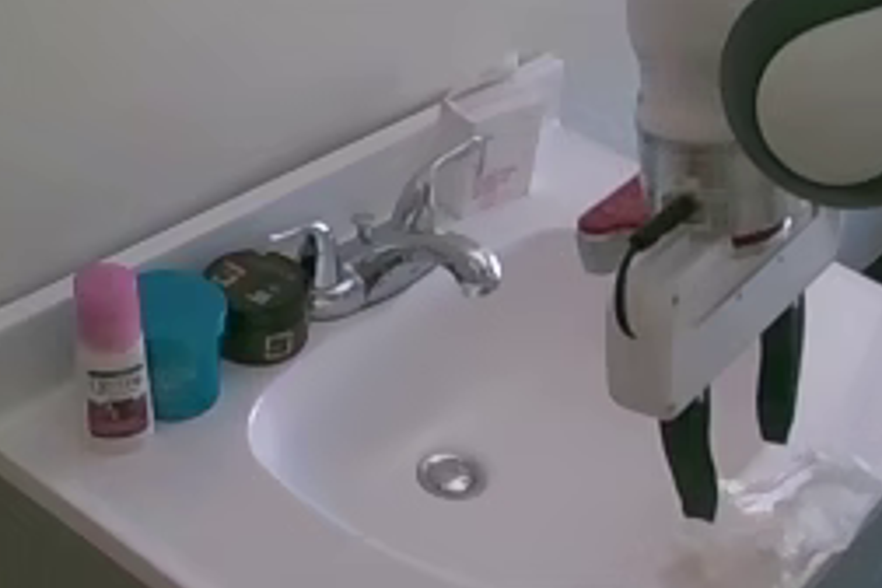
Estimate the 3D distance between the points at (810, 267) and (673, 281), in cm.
14.7
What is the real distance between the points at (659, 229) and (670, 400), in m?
0.084
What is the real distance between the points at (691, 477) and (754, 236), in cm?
14.1
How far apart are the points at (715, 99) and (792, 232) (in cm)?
12.8
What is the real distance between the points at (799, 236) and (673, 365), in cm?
13.2
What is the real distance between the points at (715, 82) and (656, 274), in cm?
9.2
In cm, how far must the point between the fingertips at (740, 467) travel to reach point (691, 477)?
5.9
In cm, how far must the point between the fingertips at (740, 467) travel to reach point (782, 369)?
6.2
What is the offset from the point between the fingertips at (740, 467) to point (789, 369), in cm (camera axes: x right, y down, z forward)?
2.7, -5.7, -0.7
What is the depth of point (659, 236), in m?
0.658
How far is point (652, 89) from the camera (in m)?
0.658
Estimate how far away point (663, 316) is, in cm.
65.5
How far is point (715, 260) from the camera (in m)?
0.679
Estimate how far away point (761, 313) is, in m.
0.735
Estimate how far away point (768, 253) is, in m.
0.729
